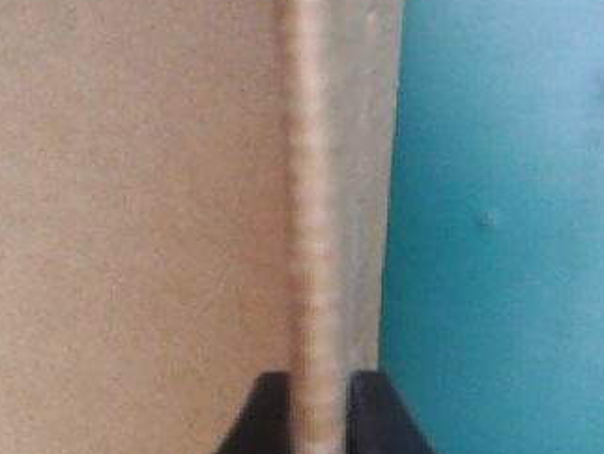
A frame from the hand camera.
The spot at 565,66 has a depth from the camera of 199 millimetres.
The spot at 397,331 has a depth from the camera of 215 millimetres.
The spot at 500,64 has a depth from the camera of 200 millimetres.
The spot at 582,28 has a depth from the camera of 196 millimetres.
